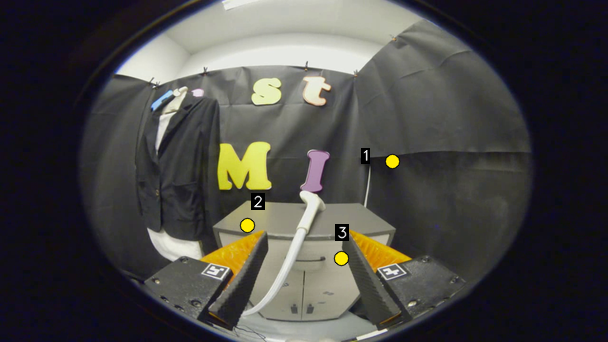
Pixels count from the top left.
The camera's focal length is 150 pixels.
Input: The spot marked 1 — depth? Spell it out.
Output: Six hundred sixty-five millimetres.
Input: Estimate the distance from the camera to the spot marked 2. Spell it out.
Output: Four hundred eight millimetres.
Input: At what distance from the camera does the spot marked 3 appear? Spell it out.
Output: Three hundred seventy millimetres.
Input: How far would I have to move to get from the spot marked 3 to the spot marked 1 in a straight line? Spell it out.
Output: Five hundred fifty-six millimetres.
